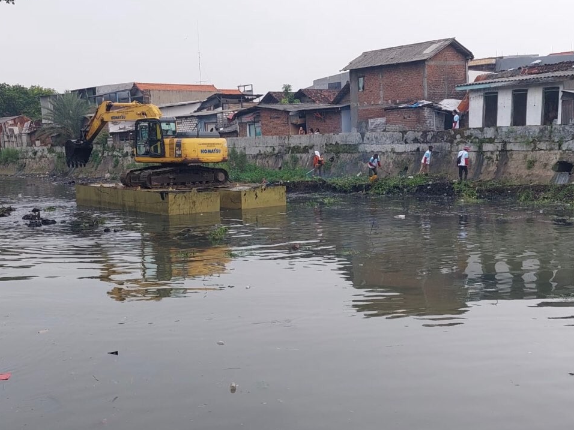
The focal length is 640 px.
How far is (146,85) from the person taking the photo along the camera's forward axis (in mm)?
51784

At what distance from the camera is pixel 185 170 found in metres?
22.9

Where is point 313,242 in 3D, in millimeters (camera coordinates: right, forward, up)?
(591, 14394, -626)

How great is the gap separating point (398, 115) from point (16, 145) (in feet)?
111

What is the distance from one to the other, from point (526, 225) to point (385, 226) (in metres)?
3.57

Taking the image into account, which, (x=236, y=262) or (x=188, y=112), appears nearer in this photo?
(x=236, y=262)

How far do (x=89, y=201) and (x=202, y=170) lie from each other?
17.2 feet

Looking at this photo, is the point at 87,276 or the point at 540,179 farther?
the point at 540,179

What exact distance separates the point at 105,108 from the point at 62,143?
81.4 ft

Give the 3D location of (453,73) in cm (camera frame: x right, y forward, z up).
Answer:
(957, 3658, 814)

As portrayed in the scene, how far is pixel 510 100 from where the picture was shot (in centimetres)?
2928

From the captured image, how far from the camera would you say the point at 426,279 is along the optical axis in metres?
10.2

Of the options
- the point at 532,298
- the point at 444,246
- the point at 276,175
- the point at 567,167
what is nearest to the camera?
the point at 532,298

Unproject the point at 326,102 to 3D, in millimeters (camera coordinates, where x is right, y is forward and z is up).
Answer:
(2668, 43186, 7622)

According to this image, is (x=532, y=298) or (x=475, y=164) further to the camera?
(x=475, y=164)

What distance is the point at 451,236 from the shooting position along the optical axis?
580 inches

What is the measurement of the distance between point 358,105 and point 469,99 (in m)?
8.61

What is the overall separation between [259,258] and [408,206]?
10.1 metres

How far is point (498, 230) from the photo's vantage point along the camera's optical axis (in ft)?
51.1

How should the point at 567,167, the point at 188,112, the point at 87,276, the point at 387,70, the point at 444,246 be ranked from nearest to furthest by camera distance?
the point at 87,276 < the point at 444,246 < the point at 567,167 < the point at 387,70 < the point at 188,112

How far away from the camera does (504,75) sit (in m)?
31.4

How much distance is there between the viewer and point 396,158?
90.9 feet

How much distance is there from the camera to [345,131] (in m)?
39.8
